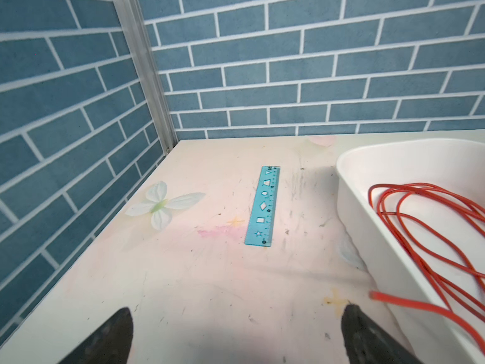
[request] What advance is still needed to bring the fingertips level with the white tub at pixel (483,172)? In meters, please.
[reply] Close to 0.14 m.
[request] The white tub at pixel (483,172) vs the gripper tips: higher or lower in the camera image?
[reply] The white tub at pixel (483,172) is higher in the camera image.
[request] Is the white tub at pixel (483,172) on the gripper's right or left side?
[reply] From what I can see, right.
